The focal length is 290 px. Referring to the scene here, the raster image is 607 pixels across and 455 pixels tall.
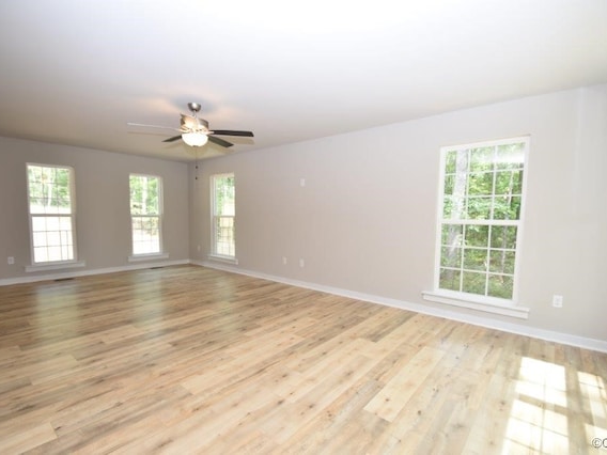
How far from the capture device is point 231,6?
1.78 m

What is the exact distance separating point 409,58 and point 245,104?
1835 mm

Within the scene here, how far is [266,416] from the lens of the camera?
6.10 feet

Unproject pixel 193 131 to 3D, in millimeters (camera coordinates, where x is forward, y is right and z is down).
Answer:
(3246, -1182, -1039)

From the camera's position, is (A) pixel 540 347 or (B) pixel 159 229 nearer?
(A) pixel 540 347

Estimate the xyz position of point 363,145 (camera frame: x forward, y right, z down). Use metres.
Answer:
(4.27, 0.89, -1.20)

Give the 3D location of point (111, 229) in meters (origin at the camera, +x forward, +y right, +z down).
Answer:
(6.24, -3.95, 0.03)

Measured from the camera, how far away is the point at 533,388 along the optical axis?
83.2 inches

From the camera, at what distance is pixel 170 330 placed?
3219 millimetres

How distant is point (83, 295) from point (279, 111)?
3.99m

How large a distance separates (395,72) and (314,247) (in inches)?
119

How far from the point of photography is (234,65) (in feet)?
8.14

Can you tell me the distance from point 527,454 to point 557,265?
81.1 inches

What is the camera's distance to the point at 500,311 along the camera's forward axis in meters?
3.14

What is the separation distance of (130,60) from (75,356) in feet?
8.36

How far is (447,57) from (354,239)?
2681mm

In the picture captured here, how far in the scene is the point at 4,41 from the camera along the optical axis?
7.16 ft

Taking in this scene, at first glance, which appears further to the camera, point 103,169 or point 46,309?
point 103,169

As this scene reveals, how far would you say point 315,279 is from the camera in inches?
195

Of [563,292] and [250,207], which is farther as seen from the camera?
[250,207]

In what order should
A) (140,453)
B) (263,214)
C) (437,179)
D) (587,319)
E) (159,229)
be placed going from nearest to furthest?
(140,453), (587,319), (437,179), (263,214), (159,229)

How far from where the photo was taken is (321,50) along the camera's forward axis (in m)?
2.23

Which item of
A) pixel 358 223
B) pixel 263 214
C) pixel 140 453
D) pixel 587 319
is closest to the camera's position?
pixel 140 453
